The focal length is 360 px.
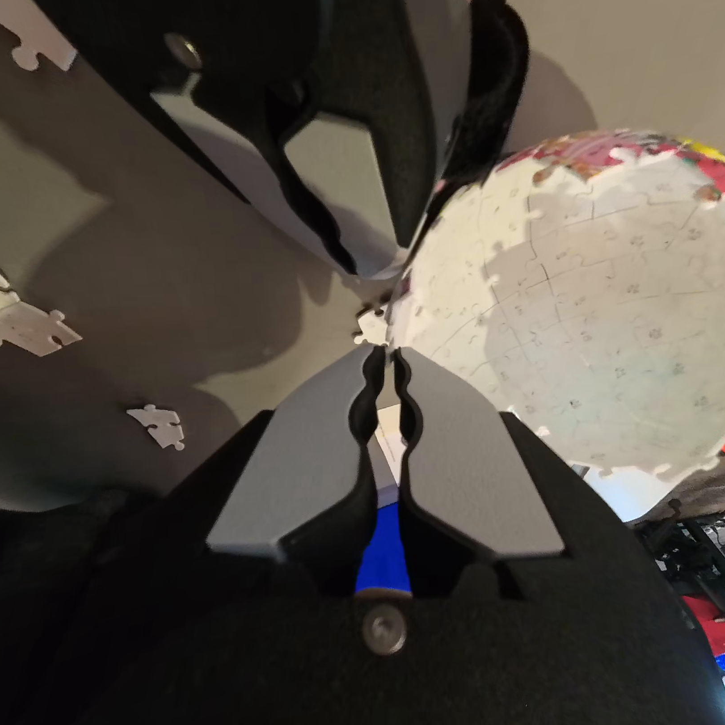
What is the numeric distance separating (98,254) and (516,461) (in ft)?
0.627

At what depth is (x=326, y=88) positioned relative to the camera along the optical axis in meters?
0.067

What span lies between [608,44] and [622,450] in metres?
0.162

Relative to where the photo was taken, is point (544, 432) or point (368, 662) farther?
point (544, 432)

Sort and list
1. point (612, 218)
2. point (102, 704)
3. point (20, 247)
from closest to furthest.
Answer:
1. point (102, 704)
2. point (612, 218)
3. point (20, 247)

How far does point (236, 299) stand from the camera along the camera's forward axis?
0.193 meters

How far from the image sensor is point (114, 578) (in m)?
0.060

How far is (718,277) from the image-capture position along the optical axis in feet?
0.397

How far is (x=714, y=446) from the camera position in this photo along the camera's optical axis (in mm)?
117

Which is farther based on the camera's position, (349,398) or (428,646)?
(349,398)

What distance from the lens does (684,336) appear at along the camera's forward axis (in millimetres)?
139

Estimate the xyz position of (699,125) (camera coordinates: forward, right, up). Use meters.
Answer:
(0.159, 0.154, 0.108)

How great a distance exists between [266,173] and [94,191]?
0.320ft

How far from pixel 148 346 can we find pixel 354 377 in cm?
15.1

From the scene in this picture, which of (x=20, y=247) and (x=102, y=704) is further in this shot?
(x=20, y=247)

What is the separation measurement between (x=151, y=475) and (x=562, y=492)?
0.977ft

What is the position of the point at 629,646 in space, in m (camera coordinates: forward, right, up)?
(0.047, 0.038, -0.041)

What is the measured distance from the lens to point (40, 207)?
15.7 centimetres

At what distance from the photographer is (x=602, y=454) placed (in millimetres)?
157

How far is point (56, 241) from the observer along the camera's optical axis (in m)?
0.167

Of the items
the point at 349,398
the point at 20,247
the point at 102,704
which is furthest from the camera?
the point at 20,247

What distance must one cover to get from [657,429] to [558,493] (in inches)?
4.41

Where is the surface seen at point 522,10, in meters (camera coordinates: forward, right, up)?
(0.130, 0.058, 0.124)
